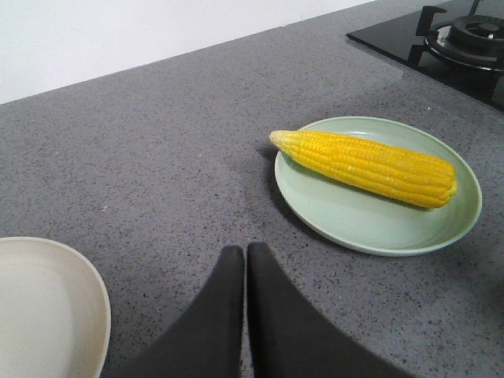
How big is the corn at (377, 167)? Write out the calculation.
Real size ≈ 18.0 cm
Endpoints: (270, 138), (456, 189)
Size in pixels = √((456 - 270)² + (189 - 138)²) = 193 px
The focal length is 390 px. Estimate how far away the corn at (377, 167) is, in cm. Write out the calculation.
Distance = focal length · real size / size in pixels = 390 · 18.0 / 193 = 36.4 cm
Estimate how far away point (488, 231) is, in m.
0.365
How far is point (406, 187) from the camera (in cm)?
35.8
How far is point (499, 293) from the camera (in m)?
0.317
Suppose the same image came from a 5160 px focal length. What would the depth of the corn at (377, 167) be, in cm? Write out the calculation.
Distance = focal length · real size / size in pixels = 5160 · 18.0 / 193 = 481.2 cm
